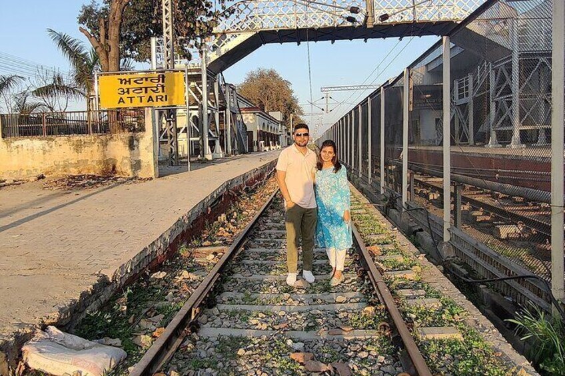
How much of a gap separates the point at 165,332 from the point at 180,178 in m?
11.7

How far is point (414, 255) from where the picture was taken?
6.70 meters

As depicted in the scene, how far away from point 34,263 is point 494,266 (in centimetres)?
492

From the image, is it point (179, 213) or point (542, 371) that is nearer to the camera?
point (542, 371)

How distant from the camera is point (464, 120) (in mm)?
5918

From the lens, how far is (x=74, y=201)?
10547mm

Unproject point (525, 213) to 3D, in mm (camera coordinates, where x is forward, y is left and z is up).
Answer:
(4484, -2194, -235)

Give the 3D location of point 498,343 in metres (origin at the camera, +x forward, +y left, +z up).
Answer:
(3.78, -1.64, -1.18)

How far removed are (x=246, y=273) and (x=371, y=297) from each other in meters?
1.73

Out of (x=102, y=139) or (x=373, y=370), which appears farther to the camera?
(x=102, y=139)

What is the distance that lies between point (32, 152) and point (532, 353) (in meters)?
14.2

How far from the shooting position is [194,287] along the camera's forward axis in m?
5.67

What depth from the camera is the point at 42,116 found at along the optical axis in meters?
14.4

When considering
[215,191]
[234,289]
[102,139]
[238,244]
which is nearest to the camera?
[234,289]

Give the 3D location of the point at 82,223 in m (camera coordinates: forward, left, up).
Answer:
(8.09, 3.26, -0.58)

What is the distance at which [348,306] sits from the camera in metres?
4.88

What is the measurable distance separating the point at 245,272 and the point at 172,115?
581 inches

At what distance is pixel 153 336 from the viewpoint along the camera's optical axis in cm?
424

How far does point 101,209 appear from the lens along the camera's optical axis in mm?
9500

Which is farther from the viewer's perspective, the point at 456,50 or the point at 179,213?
the point at 179,213

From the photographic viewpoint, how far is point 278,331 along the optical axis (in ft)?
14.2

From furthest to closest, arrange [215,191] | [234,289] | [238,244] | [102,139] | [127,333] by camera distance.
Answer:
[102,139] > [215,191] > [238,244] > [234,289] > [127,333]

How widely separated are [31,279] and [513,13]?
5147 mm
